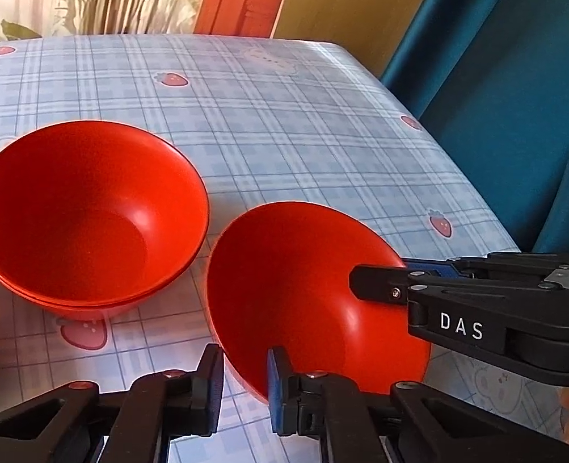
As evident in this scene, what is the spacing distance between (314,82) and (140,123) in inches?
8.22

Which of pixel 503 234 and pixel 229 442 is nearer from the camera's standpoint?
pixel 229 442

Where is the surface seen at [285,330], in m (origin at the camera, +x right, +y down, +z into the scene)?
(0.001, 0.051, 0.217)

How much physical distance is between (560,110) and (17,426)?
18.20 inches

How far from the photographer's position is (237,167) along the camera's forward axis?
29.8 centimetres

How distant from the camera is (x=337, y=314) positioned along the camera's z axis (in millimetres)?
232

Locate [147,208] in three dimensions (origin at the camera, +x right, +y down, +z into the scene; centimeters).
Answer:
(-7.4, -1.3, 22.3)

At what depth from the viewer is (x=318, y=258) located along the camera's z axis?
0.232 metres

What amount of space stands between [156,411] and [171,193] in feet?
0.503

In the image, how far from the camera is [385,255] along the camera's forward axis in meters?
0.223

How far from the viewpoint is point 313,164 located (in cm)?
33.3

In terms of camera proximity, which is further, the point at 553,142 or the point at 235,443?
the point at 553,142

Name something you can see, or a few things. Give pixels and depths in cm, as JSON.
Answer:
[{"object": "red bowl", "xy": [296, 290], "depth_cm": 23.0}]

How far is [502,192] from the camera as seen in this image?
42.3 centimetres

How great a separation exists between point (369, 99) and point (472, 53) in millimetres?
156

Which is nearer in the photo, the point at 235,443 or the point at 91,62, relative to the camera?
the point at 235,443

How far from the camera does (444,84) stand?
20.28 inches

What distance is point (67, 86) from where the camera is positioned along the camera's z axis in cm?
29.2
